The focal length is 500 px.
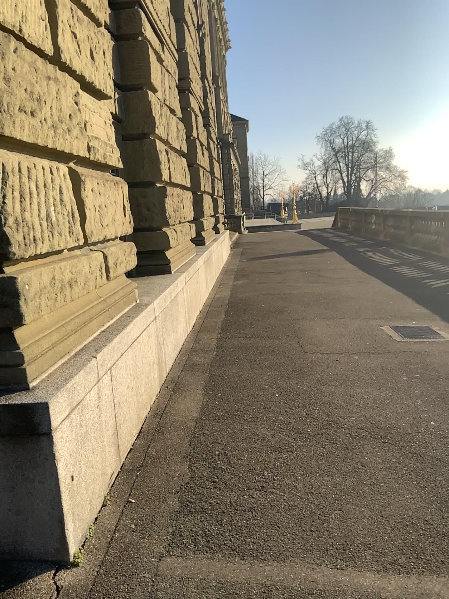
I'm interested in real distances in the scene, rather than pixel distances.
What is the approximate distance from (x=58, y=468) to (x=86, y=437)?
28 cm

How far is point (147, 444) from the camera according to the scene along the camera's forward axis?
313cm

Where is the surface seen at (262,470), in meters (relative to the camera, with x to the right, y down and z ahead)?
(0.22, 0.99, 2.79)

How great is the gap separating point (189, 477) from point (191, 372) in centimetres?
181

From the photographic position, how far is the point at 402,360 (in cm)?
453

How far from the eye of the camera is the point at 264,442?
312cm

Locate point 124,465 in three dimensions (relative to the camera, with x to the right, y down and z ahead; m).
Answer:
(-0.58, 1.01, 2.92)

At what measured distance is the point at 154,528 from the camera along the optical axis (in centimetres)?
231

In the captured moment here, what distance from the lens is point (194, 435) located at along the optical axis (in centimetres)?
326

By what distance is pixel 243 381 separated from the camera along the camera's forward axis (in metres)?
4.21

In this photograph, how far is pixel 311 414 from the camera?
11.5 feet

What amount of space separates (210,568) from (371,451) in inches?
51.3

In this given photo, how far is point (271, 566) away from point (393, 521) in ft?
2.11

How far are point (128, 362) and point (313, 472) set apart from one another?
4.17 feet

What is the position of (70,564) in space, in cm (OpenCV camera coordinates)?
(-64, 113, 208)

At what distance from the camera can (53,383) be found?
7.32 ft

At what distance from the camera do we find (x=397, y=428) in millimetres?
3213
